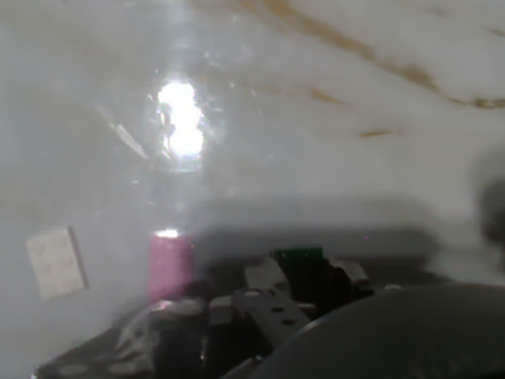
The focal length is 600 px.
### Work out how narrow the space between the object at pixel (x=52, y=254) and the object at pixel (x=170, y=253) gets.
about 23 mm

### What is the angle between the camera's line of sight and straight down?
about 6°

